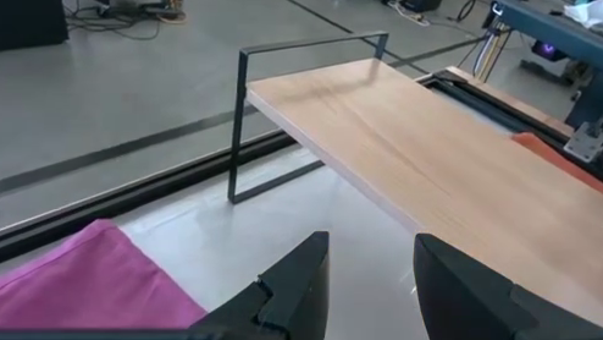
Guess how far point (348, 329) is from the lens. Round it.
15 inches.
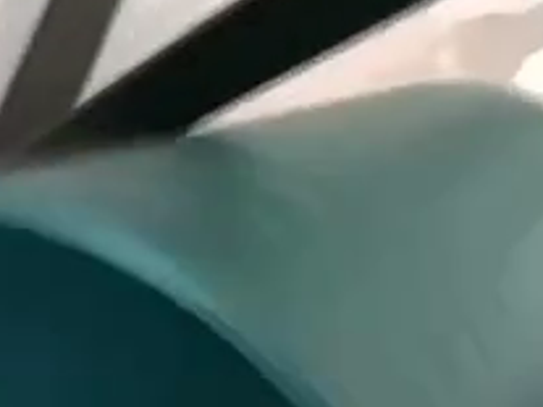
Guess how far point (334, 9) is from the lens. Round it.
4 inches.
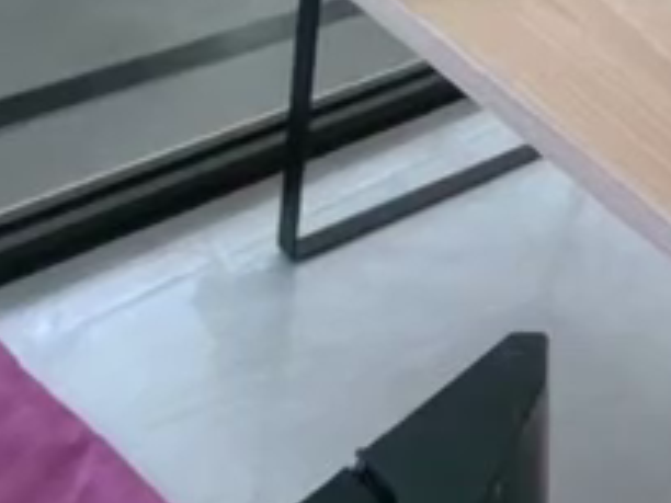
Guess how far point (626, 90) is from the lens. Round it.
13 inches.
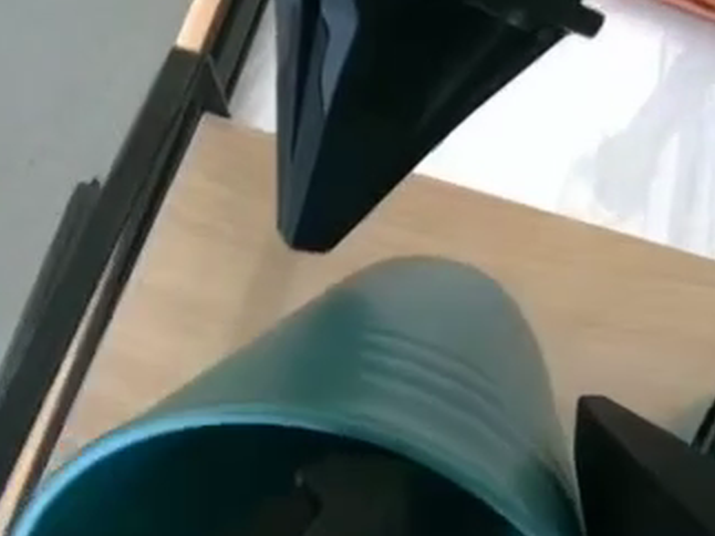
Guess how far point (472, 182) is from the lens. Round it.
17 inches.
